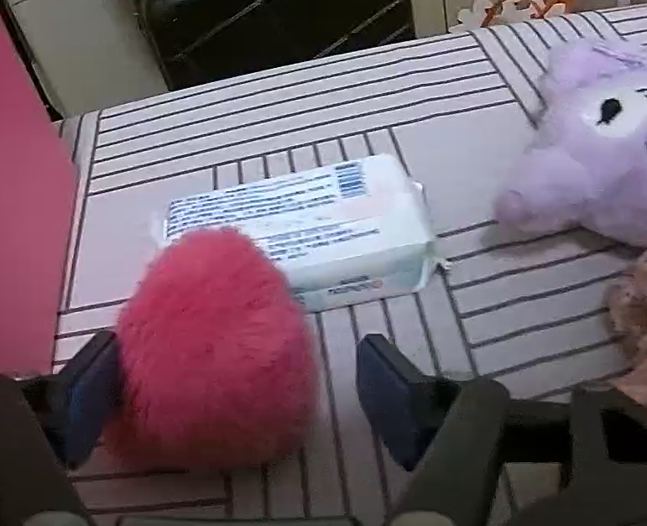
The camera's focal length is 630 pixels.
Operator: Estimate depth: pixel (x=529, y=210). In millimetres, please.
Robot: Approx. 163 millimetres
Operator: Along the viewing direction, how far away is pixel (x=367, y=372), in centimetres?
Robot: Approx. 14.0 centimetres
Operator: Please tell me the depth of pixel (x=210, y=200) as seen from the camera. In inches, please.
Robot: Approx. 7.6 inches
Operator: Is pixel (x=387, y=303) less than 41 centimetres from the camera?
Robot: Yep
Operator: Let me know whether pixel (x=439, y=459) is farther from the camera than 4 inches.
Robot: Nope
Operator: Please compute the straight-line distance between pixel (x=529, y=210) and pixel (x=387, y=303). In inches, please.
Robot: Approx. 2.0 inches
